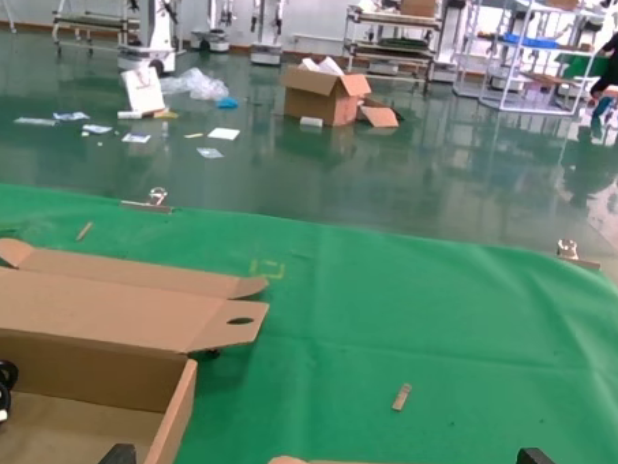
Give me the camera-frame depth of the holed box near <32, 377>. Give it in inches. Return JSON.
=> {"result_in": 15.6}
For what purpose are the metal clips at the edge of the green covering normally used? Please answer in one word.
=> Clamping
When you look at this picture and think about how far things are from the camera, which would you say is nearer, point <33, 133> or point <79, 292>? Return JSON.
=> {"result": "point <79, 292>"}
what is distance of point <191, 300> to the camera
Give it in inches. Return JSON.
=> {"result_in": 20.5}
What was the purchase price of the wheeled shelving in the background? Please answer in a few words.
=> The photo cannot tell.
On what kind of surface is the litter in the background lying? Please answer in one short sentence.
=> The litter is lying on a shiny, dark green floor.
